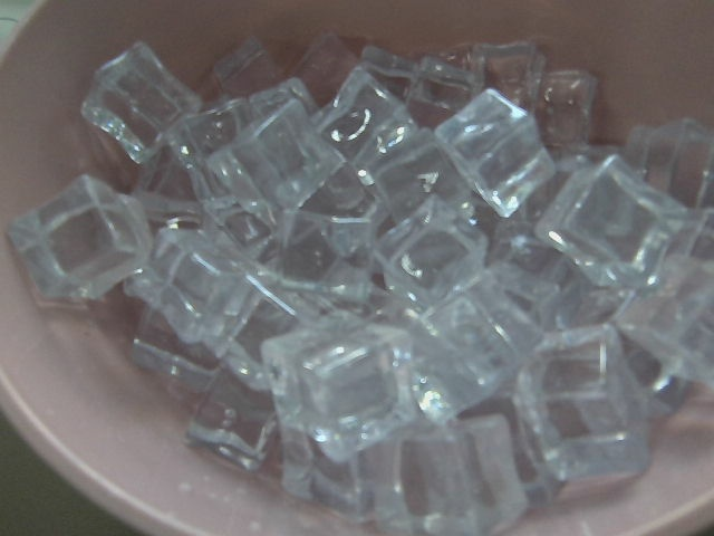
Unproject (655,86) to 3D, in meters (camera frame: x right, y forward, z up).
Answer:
(0.093, 0.162, 0.058)

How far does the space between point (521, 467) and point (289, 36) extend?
0.166 m

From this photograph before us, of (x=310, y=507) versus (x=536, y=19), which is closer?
(x=310, y=507)

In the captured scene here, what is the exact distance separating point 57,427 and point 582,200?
12.3 cm

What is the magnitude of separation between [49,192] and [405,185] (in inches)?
3.85

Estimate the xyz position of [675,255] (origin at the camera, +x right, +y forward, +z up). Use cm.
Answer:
(7.5, 12.2, 0.4)

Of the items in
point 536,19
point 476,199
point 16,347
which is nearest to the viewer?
point 16,347

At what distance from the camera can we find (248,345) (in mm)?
126

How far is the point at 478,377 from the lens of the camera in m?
0.108

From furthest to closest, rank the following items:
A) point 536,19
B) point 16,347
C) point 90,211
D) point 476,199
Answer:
point 536,19
point 476,199
point 90,211
point 16,347

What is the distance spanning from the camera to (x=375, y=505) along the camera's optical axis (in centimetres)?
11.1

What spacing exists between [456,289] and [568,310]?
0.114 ft

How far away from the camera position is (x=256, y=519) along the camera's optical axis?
3.92 inches

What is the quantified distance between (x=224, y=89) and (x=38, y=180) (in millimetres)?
73

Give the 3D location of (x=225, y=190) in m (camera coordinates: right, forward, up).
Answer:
(-0.039, 0.155, 0.024)

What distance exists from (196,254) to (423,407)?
67 millimetres

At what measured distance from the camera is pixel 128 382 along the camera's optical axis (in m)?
0.135

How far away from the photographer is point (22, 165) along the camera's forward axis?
13.4 cm

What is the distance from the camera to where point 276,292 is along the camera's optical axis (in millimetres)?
129

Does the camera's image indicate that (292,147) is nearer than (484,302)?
No

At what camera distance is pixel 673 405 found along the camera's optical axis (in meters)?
0.115

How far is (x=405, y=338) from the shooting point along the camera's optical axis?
0.108 metres
